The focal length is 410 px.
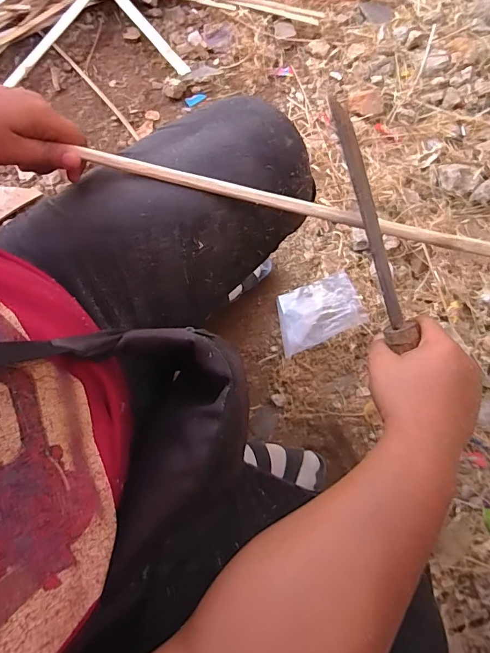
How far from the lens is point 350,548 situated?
284 millimetres

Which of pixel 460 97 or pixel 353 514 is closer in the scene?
pixel 353 514

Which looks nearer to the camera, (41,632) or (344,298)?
(41,632)

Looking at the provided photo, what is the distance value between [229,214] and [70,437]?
238 mm

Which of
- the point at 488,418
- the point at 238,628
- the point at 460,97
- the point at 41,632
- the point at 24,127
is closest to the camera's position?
the point at 41,632

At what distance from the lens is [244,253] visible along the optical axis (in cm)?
42.9

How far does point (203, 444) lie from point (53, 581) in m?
0.113

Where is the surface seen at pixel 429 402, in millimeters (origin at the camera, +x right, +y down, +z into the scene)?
(142, 54, 325)

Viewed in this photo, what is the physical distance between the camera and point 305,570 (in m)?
0.286

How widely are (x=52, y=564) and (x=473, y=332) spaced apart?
759 millimetres

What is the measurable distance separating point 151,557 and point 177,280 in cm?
23.2

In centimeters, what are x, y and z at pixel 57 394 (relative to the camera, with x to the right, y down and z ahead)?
(-12.1, 4.0, 27.7)

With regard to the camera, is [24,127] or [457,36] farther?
[457,36]

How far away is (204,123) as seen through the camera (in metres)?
0.391

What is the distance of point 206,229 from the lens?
15.62 inches

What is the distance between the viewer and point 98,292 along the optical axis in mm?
396

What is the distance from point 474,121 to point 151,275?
846 mm

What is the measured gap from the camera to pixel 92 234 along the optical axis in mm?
385

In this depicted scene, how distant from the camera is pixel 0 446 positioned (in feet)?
0.824

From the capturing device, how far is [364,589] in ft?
0.879

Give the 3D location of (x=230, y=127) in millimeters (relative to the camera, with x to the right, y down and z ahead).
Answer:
(-15, -203, 386)

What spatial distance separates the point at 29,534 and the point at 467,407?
31.7 centimetres

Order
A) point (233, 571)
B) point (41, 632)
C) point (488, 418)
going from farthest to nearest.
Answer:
point (488, 418)
point (233, 571)
point (41, 632)
